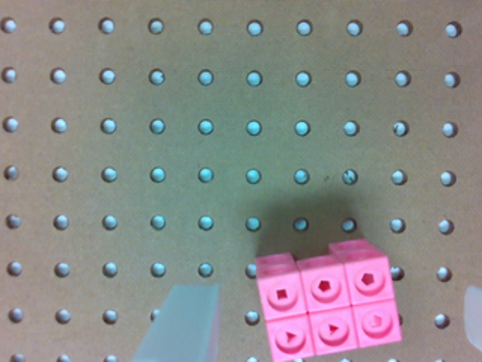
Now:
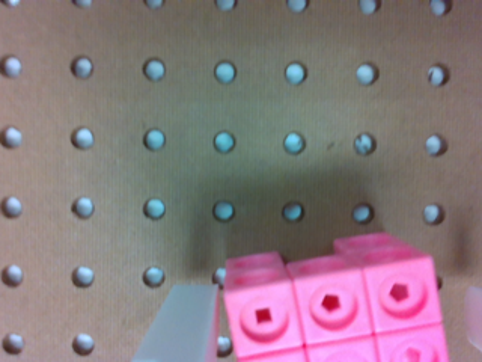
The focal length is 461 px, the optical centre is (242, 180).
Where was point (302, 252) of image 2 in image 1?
[307, 251]
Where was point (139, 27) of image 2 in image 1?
[195, 99]
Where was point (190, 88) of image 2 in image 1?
[230, 139]
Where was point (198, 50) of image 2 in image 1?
[235, 114]
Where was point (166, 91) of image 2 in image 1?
[213, 142]
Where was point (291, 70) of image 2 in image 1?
[299, 125]
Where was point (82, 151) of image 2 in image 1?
[157, 183]
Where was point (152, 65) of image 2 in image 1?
[204, 124]
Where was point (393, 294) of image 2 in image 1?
[364, 280]
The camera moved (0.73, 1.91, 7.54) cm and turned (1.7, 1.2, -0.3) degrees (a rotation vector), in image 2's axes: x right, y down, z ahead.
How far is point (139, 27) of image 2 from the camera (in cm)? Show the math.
Same point in image 1: (195, 99)
Lens distortion: small
With the camera's turn undone = (195, 99) rotated by (-1.7, -1.2, 0.3) degrees = (186, 113)
Disparity in y = 113 - 27 = 86 px
Pixels from centre = 113 - 180 = -67 px
Depth = (focal length · move down - pixels from centre · move ahead) / disparity = (461 · 1.91 - (-67) · 7.54) / 86 = (880.51 - (-505.18)) / 86 = 1385.69 / 86 = 16.1 cm
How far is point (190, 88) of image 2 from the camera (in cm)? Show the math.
Same point in image 1: (230, 139)
Lens distortion: small
With the camera's turn undone = (230, 139) rotated by (-1.7, -1.2, 0.3) degrees = (221, 153)
Disparity in y = 153 - 88 = 65 px
Pixels from centre = 153 - 180 = -27 px
Depth = (focal length · move down - pixels from centre · move ahead) / disparity = (461 · 1.91 - (-27) · 7.54) / 65 = (880.51 - (-203.58)) / 65 = 1084.09 / 65 = 16.7 cm
